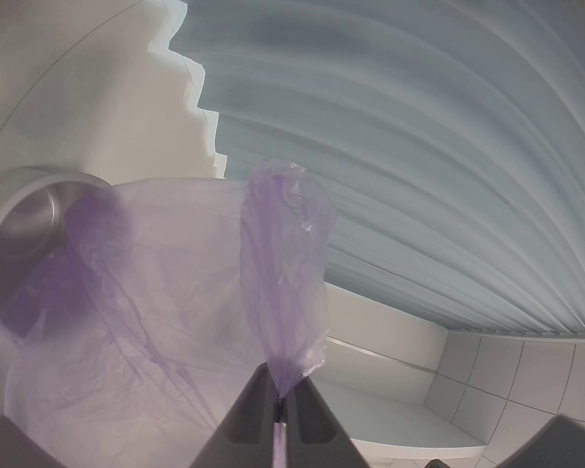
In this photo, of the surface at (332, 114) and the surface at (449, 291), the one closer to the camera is the surface at (332, 114).
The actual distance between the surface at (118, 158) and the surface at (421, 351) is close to 124 in.
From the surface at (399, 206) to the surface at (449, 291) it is 35 in.
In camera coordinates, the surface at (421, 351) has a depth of 82 in.
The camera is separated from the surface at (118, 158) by 15 in.
